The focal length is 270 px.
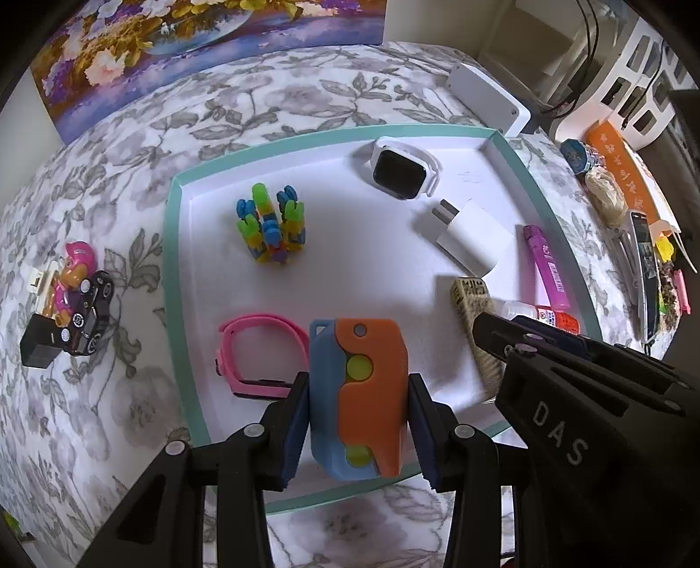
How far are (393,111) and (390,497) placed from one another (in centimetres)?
33.7

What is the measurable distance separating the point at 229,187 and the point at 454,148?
206 millimetres

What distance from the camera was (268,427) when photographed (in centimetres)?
7.6

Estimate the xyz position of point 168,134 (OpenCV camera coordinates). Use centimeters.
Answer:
(-20.0, -17.1, 21.9)

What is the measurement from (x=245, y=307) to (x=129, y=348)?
103 mm

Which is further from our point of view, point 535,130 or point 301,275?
point 535,130

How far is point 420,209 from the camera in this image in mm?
198

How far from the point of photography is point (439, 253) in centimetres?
18.6

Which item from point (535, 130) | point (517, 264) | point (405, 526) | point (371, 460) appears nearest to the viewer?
point (371, 460)

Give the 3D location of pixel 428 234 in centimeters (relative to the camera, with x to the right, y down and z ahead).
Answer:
(5.7, -3.7, 19.1)

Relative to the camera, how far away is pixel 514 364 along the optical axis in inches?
2.30

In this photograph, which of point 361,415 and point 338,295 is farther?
point 338,295

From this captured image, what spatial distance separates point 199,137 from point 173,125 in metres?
0.056

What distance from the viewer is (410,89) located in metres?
0.262

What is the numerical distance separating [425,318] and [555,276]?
4.42 inches

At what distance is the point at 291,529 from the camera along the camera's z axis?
11.8 cm

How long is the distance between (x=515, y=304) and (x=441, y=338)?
0.199 ft

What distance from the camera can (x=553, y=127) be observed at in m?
0.271

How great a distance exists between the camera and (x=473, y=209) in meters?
0.170

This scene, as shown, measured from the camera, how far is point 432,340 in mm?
165

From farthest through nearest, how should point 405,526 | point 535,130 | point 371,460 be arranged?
point 535,130, point 405,526, point 371,460

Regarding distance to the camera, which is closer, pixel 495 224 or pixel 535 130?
pixel 495 224

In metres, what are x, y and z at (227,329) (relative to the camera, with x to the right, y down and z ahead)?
(-0.072, 0.026, 0.145)
